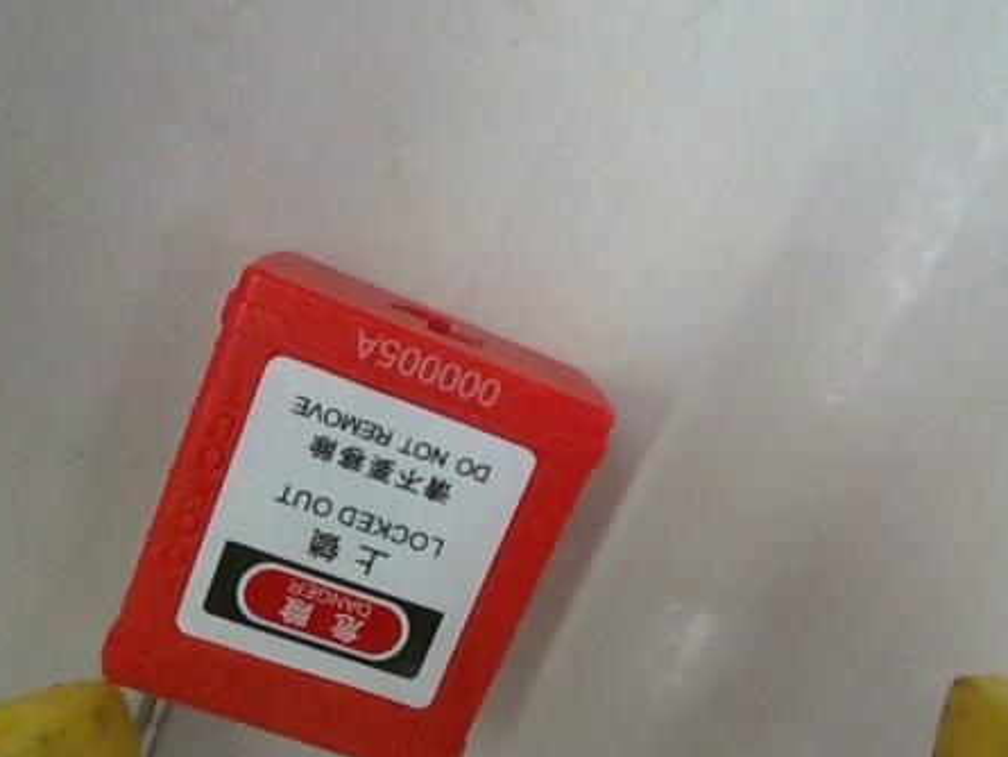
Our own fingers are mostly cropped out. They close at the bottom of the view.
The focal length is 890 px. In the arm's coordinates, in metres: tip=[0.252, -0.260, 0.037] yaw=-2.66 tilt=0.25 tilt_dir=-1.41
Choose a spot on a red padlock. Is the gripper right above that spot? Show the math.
Red padlock: at (372, 511)
Spot straight below the gripper: (521, 635)
Offset right in the picture ≈ -0.015 m
Offset up in the picture ≈ 0.025 m
Picture right, in the arm's axes = (cos(yaw), sin(yaw)) = (cos(-2.66), sin(-2.66)) = (-0.886, -0.463)
Picture up, in the arm's axes = (-sin(yaw), cos(yaw)) = (0.463, -0.886)
Move = offset right · picture right + offset up · picture up = -0.015 · (-0.886, -0.463) + 0.025 · (0.463, -0.886) = (0.025, -0.015) m
New position = tip + move = (0.252, -0.260) + (0.025, -0.015) = (0.277, -0.275) m
Distance to move = √(0.025² + (-0.015)²) = 0.029 m
Lined up (within 0.02 m)? 0.029 ≥ 0.02, so no
